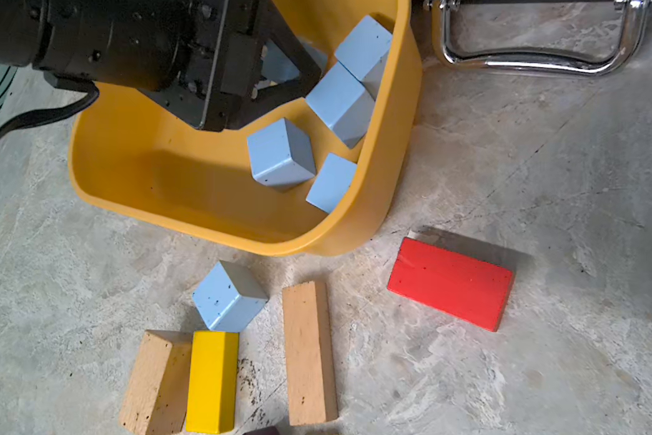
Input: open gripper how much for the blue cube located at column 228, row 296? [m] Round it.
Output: 0.04 m.
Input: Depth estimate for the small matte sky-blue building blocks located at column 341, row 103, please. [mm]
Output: 246 mm.
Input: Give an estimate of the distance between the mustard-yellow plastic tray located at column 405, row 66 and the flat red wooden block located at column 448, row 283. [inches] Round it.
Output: 4 in.
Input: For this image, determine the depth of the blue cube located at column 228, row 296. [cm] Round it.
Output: 26 cm.
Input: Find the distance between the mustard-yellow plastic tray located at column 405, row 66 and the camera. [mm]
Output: 211 mm.
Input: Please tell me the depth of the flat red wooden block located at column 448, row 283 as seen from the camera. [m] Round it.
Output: 0.22 m.
